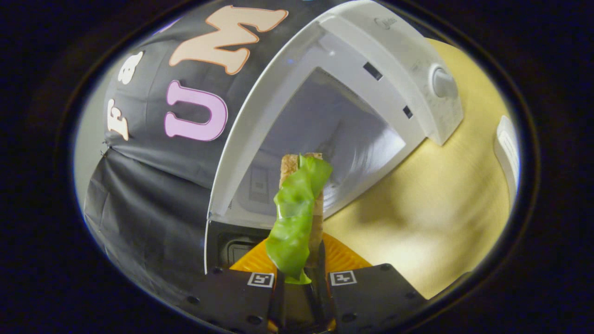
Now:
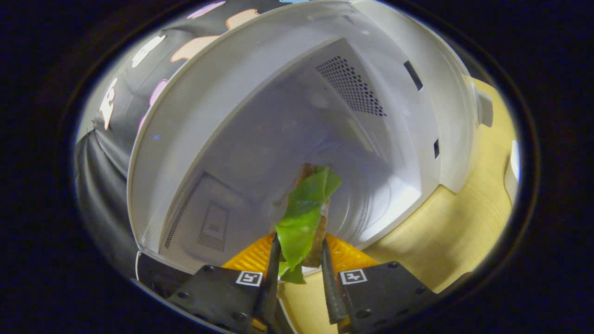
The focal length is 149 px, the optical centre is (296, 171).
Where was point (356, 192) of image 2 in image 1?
[360, 144]
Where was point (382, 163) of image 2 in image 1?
[376, 122]
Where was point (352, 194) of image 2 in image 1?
[357, 145]
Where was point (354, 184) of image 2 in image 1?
[358, 138]
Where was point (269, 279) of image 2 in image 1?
on the gripper
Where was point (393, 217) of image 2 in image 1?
[386, 162]
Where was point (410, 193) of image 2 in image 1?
[398, 144]
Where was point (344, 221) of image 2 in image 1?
[353, 166]
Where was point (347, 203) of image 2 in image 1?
[354, 153]
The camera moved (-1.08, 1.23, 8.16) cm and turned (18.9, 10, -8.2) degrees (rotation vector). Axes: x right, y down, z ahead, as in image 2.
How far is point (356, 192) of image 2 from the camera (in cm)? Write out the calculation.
Match in image 1: (360, 144)
Lens distortion: too large to triangulate
Estimated depth ~ 19.6 cm
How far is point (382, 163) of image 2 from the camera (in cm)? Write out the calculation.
Match in image 1: (376, 122)
Lens distortion: too large to triangulate
Estimated depth ~ 17.5 cm
